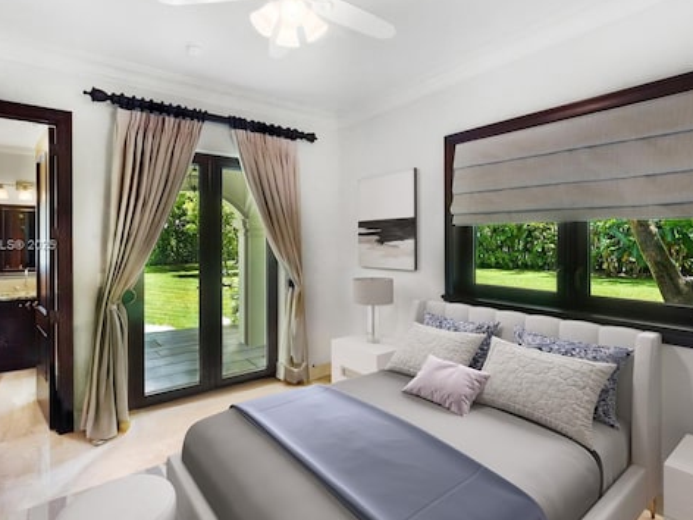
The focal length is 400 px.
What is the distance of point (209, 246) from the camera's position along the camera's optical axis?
359cm

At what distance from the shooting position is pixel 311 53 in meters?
2.85

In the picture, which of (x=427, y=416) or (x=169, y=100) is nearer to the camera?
(x=427, y=416)

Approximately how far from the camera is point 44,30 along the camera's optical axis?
247 cm

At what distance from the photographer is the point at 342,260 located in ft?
14.1

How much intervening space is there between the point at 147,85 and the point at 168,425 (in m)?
2.66

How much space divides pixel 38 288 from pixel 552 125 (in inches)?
164

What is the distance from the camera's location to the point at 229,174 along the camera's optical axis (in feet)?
12.1

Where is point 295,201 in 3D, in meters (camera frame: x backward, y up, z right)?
(-3.92, 0.58, -0.50)

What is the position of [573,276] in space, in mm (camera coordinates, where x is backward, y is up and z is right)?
(-2602, -102, 1439)

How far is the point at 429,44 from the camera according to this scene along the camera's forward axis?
2731 millimetres

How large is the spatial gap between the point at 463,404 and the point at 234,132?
9.36ft

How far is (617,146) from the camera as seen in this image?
226 cm

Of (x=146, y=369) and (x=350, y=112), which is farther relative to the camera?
(x=350, y=112)

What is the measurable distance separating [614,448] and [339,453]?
130 centimetres

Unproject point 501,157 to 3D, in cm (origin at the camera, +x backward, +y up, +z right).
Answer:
(-279, 71, 107)

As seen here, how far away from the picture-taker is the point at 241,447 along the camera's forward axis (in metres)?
1.75

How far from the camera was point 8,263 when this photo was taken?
438 cm

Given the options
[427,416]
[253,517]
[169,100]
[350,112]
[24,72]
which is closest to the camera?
[253,517]

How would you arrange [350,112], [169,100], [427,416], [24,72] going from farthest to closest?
[350,112]
[169,100]
[24,72]
[427,416]

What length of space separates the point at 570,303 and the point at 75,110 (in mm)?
3667

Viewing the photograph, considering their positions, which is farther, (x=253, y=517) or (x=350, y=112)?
(x=350, y=112)

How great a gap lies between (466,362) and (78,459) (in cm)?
254
